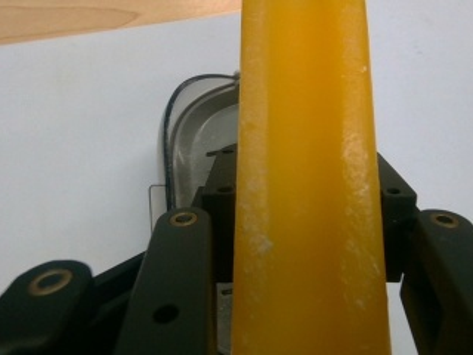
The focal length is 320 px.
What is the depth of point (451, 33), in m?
0.237
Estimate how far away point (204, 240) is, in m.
0.071
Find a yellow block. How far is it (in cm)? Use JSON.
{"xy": [311, 305], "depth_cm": 6.8}
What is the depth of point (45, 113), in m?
0.173
